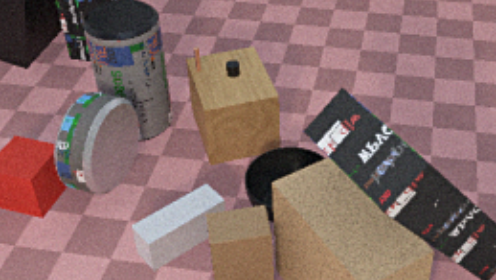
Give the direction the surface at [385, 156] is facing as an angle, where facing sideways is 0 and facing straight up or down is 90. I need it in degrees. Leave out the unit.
52

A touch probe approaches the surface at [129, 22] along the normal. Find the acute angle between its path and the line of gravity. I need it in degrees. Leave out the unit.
2

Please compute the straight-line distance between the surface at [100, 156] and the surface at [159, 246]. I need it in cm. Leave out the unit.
9.6

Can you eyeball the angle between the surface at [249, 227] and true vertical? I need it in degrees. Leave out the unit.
88

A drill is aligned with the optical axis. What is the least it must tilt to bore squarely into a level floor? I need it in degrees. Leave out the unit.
49

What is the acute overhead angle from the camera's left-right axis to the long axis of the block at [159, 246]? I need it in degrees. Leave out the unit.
38

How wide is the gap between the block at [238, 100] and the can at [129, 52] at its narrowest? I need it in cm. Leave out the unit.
2.0

